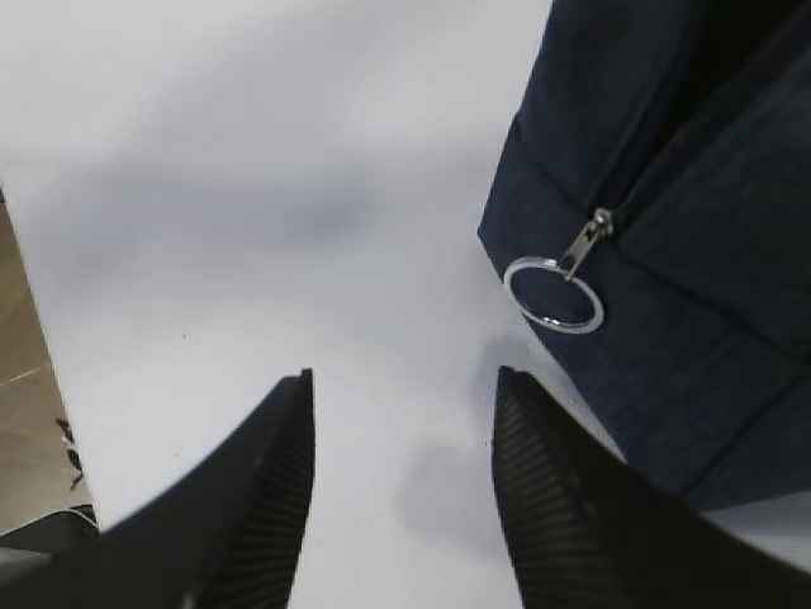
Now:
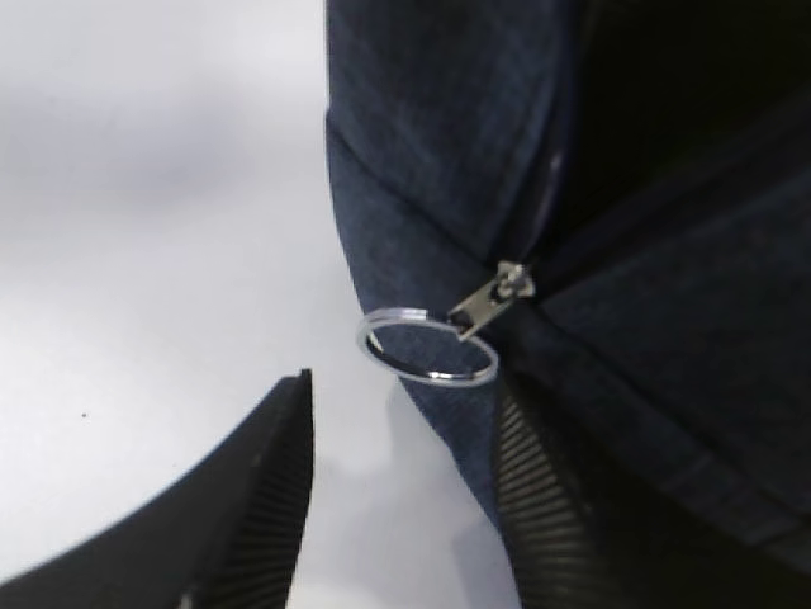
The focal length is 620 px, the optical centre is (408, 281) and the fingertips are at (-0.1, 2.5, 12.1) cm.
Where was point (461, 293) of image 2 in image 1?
[570, 239]
